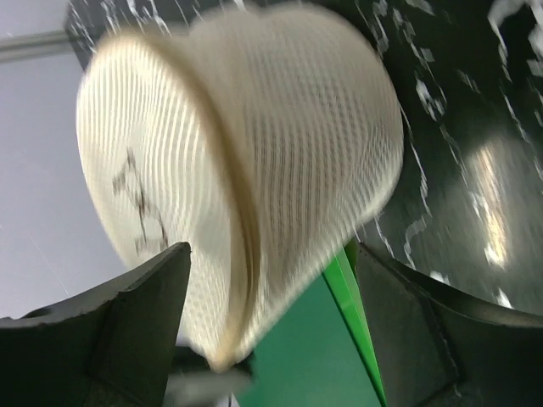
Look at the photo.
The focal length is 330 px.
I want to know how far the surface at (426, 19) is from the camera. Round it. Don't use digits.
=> Seventeen centimetres
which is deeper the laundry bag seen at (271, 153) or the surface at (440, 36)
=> The surface at (440, 36)
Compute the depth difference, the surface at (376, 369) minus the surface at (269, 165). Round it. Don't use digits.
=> Twenty centimetres
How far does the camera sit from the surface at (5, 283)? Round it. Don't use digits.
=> Sixty-two centimetres
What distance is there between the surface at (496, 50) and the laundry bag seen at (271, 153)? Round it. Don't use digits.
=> Twelve centimetres
